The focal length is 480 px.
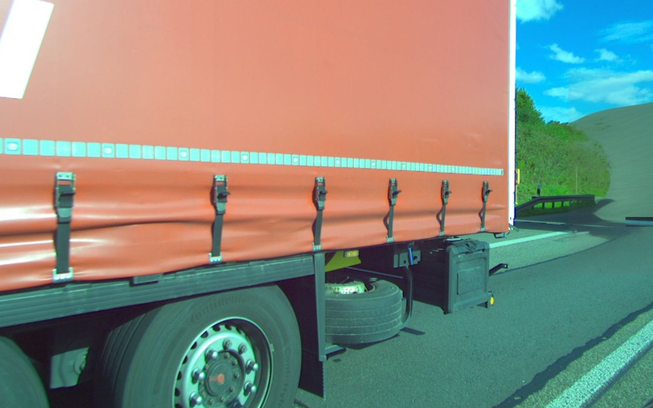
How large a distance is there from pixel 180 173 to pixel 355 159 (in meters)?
1.36

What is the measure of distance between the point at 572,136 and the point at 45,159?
198 feet

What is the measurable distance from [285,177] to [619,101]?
582 inches

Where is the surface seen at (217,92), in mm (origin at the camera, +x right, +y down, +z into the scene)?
(-487, -475, 2052)

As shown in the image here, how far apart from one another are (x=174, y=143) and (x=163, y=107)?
7.5 inches

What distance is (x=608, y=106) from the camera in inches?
583

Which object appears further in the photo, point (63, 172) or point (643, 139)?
point (643, 139)

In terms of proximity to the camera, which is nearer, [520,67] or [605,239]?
[520,67]

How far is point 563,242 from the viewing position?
1193 cm

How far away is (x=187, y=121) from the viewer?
2410 millimetres

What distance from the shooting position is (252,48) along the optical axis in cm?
219

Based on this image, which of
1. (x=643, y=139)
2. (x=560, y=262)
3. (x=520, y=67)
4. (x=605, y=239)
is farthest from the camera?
(x=643, y=139)

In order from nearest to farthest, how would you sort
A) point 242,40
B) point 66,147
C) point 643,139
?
1. point 66,147
2. point 242,40
3. point 643,139

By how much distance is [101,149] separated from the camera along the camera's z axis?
210 centimetres

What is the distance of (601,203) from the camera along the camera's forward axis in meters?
14.7

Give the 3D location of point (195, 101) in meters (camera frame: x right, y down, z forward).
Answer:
(-0.55, -0.41, 1.91)

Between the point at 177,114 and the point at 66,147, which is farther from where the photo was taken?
the point at 177,114

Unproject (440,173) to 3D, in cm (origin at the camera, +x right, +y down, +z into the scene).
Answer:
(88, -24, 394)

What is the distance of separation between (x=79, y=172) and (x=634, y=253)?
36.8 ft

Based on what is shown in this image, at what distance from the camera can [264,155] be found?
2.35 metres

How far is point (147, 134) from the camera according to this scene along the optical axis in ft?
7.32

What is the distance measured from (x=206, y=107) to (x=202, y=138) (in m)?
0.26

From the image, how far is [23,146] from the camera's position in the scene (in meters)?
1.84
